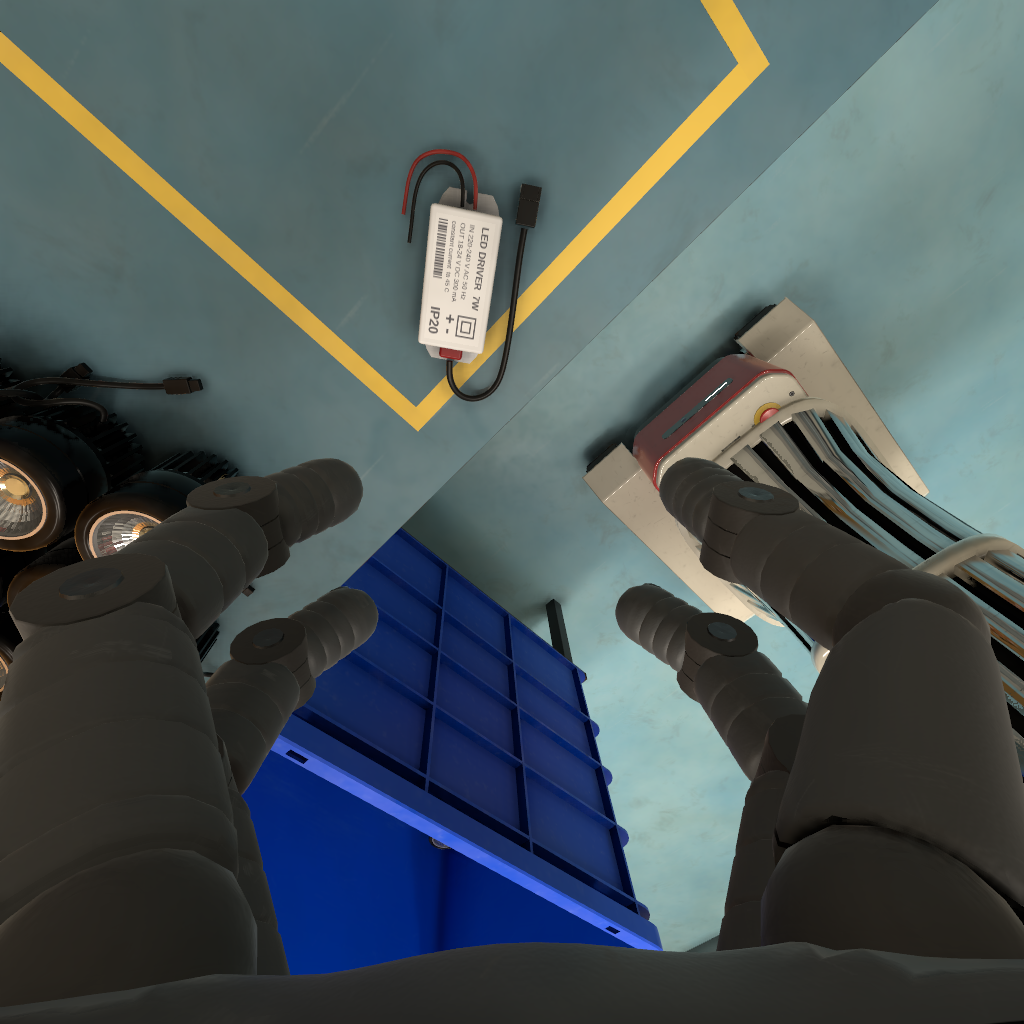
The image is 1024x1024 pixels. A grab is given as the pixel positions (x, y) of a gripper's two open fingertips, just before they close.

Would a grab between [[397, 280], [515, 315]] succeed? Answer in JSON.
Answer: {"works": true}

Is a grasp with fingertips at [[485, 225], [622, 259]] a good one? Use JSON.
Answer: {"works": false, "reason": "finger_hits_object"}

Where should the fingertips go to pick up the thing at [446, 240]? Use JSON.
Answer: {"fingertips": [[404, 270], [514, 290]]}

